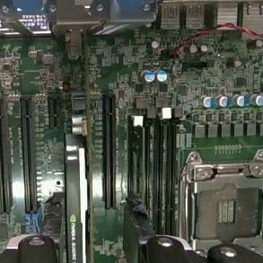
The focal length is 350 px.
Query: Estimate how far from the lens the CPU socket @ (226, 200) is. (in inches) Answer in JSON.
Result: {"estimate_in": 11.9}
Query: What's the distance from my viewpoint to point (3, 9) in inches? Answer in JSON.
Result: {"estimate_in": 5.5}
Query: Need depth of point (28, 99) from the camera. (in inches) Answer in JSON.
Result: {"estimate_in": 9.9}
